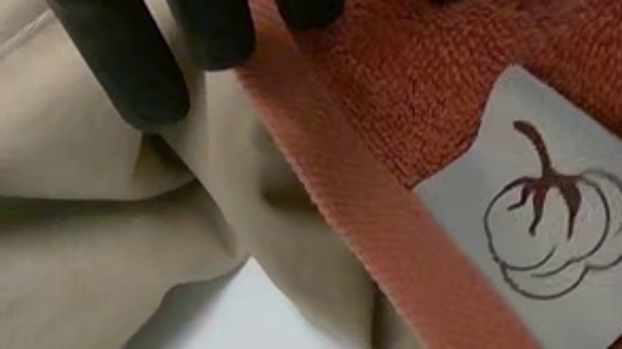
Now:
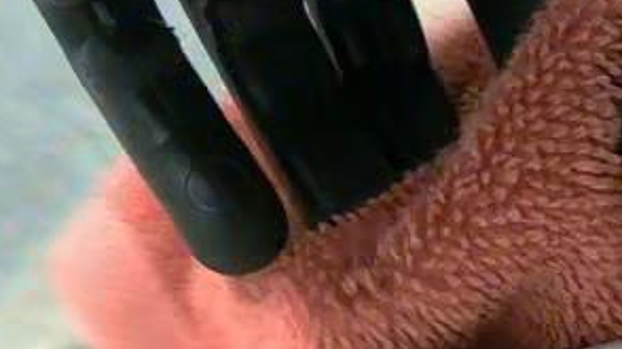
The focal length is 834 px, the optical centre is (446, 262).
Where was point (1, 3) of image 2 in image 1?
out of view
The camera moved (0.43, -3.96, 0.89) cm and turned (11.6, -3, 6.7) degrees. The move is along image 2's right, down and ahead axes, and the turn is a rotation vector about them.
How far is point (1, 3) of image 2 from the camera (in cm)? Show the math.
Match in image 1: out of view, so can't triangulate
Depth by eye ≈ 51.5 cm
